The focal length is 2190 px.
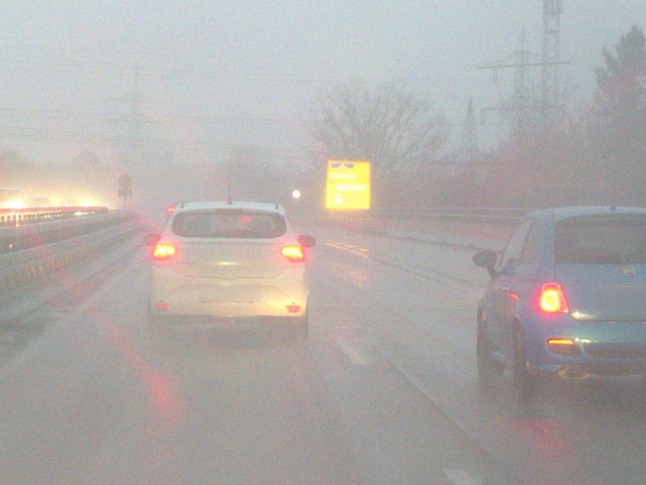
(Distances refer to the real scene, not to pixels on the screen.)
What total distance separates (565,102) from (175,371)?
7.62 metres

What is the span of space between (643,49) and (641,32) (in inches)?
5.0

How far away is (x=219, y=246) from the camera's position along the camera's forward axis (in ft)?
72.2

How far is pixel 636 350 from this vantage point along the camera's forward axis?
15.4 m

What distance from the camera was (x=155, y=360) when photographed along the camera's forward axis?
2201 centimetres

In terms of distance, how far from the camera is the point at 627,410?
1540 centimetres

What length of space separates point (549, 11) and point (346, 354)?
7095 mm

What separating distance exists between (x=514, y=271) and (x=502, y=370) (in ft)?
2.31

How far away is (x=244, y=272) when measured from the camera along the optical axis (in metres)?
22.1

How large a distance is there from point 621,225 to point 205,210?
293 inches

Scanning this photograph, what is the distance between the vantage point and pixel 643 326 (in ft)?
50.5

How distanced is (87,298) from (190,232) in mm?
1244

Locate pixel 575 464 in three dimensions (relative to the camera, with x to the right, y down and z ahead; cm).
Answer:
(177, 154, 1542)

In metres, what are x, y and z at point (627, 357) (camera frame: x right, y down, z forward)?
(2.12, 0.79, 15.34)

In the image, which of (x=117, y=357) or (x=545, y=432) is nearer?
(x=545, y=432)

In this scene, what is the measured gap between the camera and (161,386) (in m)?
21.9

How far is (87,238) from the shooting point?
21672 millimetres

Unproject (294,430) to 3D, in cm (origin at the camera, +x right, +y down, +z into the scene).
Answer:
(-29, 187, 2199)

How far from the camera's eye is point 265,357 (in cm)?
2198

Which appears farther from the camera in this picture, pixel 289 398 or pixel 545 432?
pixel 289 398
